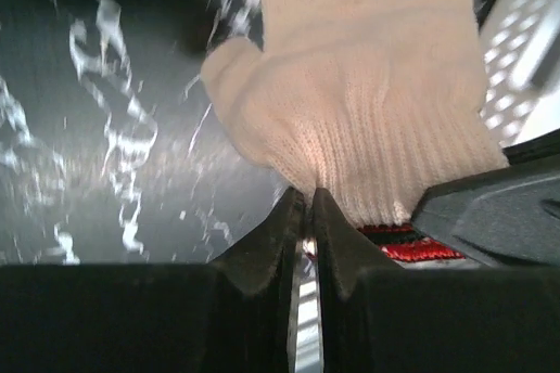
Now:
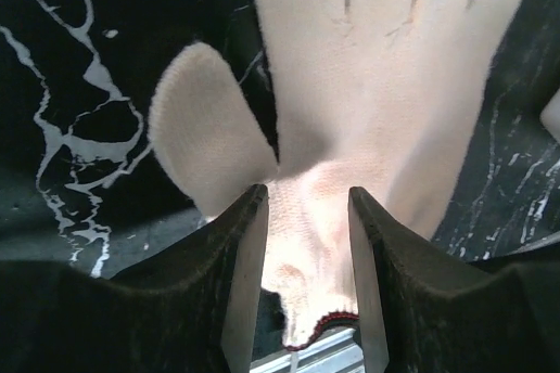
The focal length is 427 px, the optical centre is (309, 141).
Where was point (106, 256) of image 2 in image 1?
[139, 209]
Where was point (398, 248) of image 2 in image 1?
on the gripper
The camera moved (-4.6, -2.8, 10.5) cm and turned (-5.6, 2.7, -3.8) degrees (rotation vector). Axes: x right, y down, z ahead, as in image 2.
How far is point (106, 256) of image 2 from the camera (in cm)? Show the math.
Same point in image 1: (139, 209)
Lens distortion: small
Without the rotation = (139, 209) rotated by (5.6, -2.7, 3.8) degrees = (114, 156)
Shift in y = 156 - 256 = -100 px
Pixels from centre = 156 - 141 = 15 px
Depth = (focal length × move down - pixels from centre × move ahead) / shift = (427 × (-2.8) - 15 × 10.5) / (-100) = (-1195.6 - 157.5) / (-100) = -1353.1 / (-100) = 13.5 cm
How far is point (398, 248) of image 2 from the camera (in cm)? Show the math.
Same point in image 1: it moves with the camera, so can't triangulate
Estimated depth ≈ 8.8 cm
